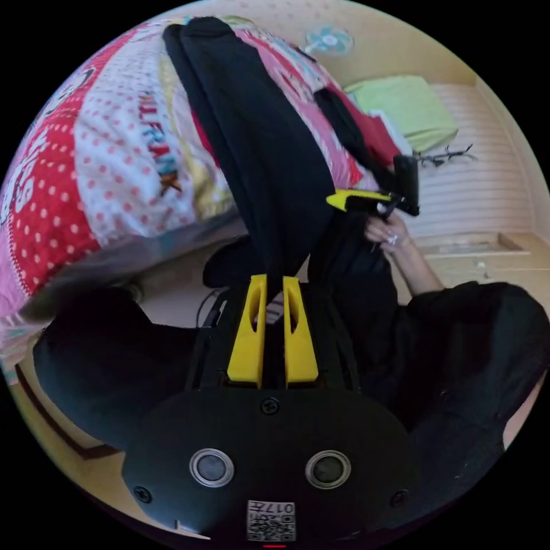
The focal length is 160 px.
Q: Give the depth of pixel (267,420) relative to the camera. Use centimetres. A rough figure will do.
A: around 4 cm
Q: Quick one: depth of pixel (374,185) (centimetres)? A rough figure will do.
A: around 54 cm
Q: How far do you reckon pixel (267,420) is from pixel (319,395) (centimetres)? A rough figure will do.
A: around 2 cm
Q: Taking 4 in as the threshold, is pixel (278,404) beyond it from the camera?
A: no
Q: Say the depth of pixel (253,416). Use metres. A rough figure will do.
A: around 0.04 m
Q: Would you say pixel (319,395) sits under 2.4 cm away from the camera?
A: no
